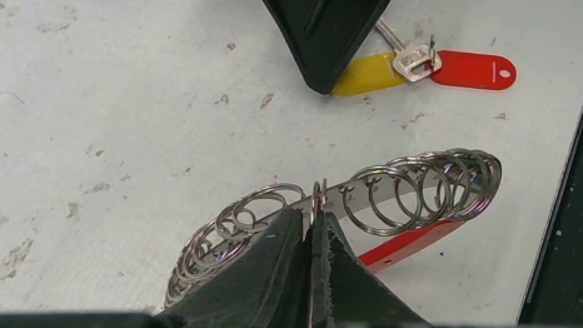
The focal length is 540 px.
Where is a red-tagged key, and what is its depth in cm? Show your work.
Position in the image: (473, 70)
Edge pixels: (442, 67), (516, 75)
Size in pixels = √((516 − 442)² + (75 − 67)²) = 74 px
Real size ≈ 4.1 cm
Distance from the camera = focal length × real size / size in pixels = 540 × 4.1 / 74 = 29.9 cm
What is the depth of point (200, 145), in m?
0.28
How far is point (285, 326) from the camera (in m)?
0.09
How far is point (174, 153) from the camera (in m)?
0.28
